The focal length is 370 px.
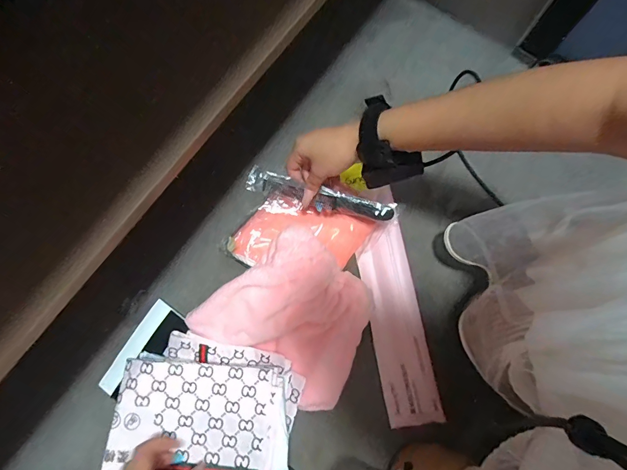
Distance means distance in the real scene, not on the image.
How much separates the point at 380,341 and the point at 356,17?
1.610 ft

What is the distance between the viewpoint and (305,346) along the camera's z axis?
0.46m

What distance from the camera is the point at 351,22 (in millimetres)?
571

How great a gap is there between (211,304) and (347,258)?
7.58 inches

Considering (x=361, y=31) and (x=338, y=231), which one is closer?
(x=338, y=231)

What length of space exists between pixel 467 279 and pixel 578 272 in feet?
0.82

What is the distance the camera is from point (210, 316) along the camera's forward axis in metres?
0.46

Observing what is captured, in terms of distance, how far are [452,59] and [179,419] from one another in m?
0.67

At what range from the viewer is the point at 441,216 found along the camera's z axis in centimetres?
55.6

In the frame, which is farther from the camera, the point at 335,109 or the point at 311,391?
the point at 335,109

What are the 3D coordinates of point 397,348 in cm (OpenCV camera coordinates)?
(11.7, 15.8, 51.1)

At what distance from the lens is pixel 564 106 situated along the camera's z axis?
26.1 centimetres

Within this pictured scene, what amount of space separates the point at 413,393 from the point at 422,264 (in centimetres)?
17.8

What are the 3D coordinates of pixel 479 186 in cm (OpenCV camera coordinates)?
(25.7, -7.5, 56.9)

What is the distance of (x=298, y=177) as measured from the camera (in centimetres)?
47.3

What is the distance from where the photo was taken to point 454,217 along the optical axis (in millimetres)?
555

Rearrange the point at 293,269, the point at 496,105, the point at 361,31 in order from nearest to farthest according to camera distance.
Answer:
the point at 496,105
the point at 293,269
the point at 361,31

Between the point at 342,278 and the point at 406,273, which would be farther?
the point at 406,273

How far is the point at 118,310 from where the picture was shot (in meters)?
0.53

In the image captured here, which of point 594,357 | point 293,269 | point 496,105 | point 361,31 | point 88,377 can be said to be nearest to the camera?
point 594,357

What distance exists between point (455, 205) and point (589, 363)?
0.33 m

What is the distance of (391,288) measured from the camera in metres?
0.53

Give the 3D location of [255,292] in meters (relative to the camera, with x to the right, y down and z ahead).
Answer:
(-0.069, 0.069, 0.436)
